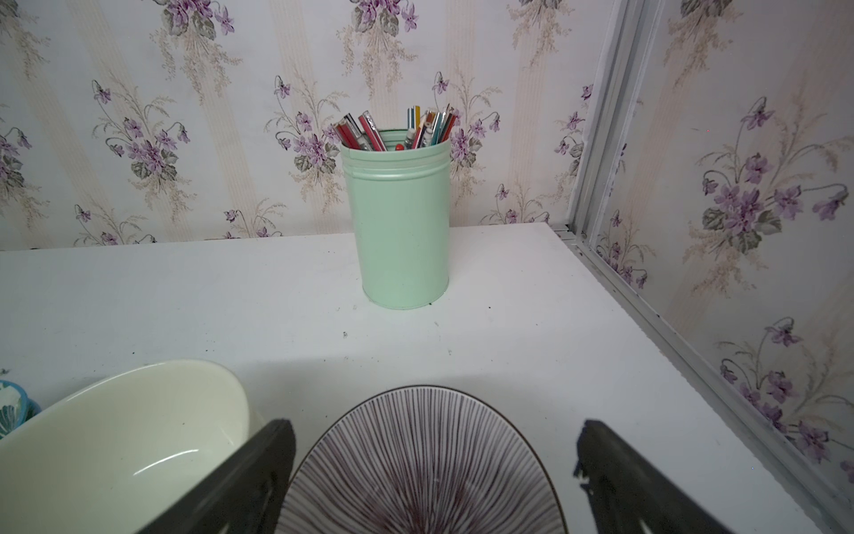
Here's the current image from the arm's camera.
Prompt: How far does the purple radial-striped bowl at column 422, row 464 sit to either side of the jaws? Answer in a sentence.
Response: To line the gripper up with the purple radial-striped bowl at column 422, row 464, it needs to move 0.005 m to the left.

Prompt: Up or down in the image to point at the purple radial-striped bowl at column 422, row 464? Answer in a sentence.
Response: From the wrist cam's viewpoint, getting the tool on the purple radial-striped bowl at column 422, row 464 means going down.

Prompt: How far past the fingertips, in the pointing direction, is the purple radial-striped bowl at column 422, row 464? Answer in a sentence.
Response: Projected onto the approach axis, the distance from the fingertips to the purple radial-striped bowl at column 422, row 464 comes to 0.039 m.

